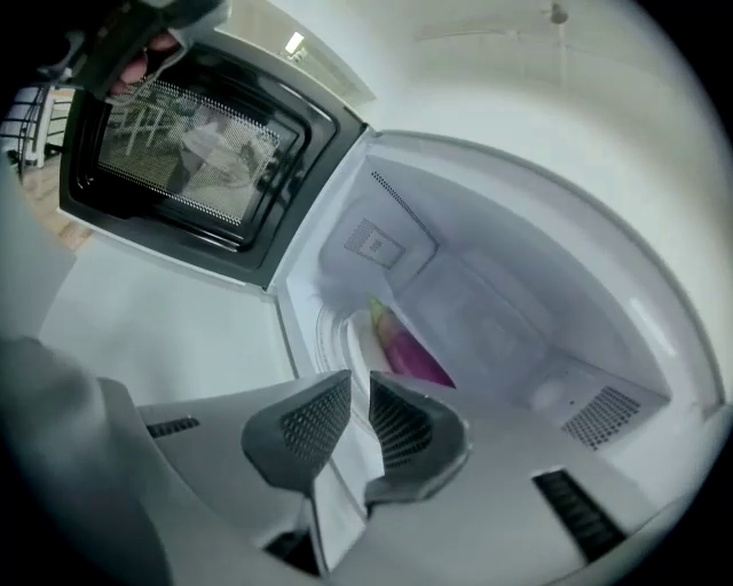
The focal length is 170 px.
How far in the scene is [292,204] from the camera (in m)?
0.172

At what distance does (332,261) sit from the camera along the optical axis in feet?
0.820

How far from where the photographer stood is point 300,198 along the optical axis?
0.171 m

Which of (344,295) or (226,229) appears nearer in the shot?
(226,229)

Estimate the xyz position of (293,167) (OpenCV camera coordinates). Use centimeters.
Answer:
(-7.3, -12.5, 15.0)

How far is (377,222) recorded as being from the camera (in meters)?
0.251

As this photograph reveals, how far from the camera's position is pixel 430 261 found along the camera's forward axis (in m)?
0.361

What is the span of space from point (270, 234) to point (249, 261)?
0.157 feet

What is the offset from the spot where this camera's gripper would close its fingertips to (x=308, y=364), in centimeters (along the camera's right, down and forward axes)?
(-4.8, 2.1, 5.1)

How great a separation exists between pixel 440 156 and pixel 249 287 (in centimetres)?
26.2

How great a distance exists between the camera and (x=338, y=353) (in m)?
0.184

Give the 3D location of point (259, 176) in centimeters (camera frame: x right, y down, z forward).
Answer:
(-11.2, -11.9, 14.9)

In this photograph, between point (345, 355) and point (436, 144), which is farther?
point (345, 355)

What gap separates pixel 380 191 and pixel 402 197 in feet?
0.104

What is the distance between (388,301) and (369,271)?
0.092 m

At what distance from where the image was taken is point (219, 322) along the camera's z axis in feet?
0.532

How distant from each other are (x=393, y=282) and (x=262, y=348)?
28.6cm

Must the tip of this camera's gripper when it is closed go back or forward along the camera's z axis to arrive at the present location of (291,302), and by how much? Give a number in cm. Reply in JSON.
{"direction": "forward", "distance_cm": 9.2}

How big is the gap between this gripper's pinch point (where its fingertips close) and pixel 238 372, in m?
0.127

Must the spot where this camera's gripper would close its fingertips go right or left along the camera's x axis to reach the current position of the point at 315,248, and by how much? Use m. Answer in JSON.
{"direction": "left", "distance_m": 0.055}

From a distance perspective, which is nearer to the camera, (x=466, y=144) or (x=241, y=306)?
(x=466, y=144)

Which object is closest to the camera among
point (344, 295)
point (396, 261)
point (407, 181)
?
point (407, 181)

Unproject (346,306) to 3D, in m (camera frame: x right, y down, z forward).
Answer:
(-0.028, 0.026, 0.259)

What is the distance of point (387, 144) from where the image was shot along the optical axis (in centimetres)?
13.4

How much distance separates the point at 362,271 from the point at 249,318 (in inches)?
7.91

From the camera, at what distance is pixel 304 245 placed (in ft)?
0.663

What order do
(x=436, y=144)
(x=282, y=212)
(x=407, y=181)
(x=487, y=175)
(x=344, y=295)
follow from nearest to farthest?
1. (x=487, y=175)
2. (x=436, y=144)
3. (x=407, y=181)
4. (x=282, y=212)
5. (x=344, y=295)
